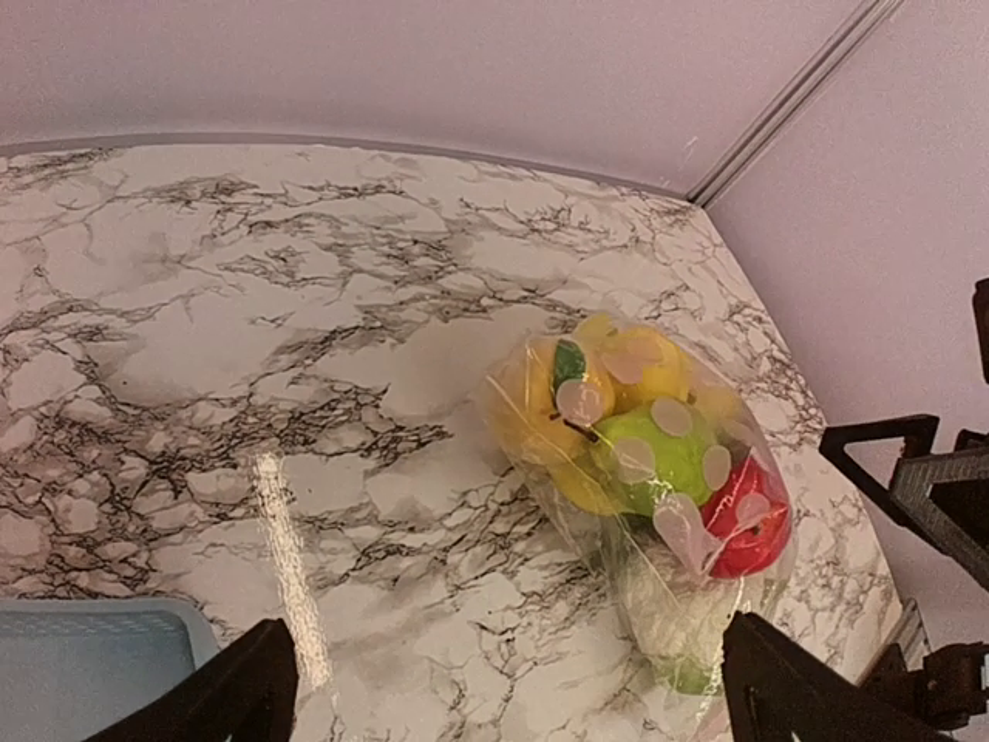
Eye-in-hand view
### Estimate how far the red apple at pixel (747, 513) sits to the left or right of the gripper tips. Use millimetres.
About 140 millimetres right.

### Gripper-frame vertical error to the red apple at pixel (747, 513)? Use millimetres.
Shift 96 millimetres down.

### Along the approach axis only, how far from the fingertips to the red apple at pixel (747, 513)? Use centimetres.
15.7 centimetres from the fingertips.

